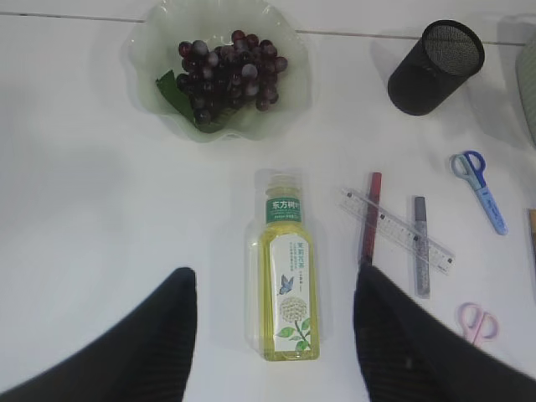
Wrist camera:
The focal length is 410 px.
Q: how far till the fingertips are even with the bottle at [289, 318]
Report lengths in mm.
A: About 245 mm.
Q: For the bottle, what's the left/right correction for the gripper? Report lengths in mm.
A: Right by 17 mm.
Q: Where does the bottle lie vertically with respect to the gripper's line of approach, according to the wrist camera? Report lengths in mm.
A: Down by 205 mm.
